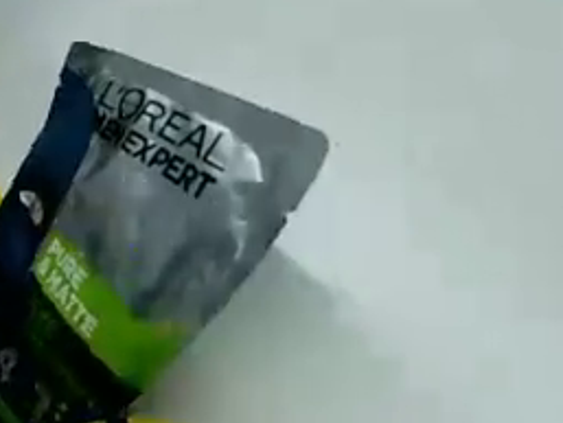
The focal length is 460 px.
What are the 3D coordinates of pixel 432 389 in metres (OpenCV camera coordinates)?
(0.046, 0.048, 0.120)

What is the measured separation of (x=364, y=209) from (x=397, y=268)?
0.90 inches

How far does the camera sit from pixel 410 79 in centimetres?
16.9

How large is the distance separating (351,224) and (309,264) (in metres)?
0.02

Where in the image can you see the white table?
(520, 130)

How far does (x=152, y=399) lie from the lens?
135 mm

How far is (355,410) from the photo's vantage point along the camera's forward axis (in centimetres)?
12.2

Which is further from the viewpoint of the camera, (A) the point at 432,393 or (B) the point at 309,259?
(B) the point at 309,259

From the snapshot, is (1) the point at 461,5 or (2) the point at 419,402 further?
(1) the point at 461,5

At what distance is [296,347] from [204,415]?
35 mm

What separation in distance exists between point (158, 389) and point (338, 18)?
6.54 inches

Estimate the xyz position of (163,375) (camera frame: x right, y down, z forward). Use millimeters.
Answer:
(-36, 53, 139)

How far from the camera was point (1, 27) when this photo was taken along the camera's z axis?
0.30 metres

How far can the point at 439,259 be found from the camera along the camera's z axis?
5.38 inches

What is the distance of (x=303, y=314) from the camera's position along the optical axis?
13.9 centimetres

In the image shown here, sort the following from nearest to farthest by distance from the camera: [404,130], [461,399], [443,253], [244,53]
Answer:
[461,399] < [443,253] < [404,130] < [244,53]

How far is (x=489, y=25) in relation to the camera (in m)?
0.17

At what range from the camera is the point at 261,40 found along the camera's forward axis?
19.9cm
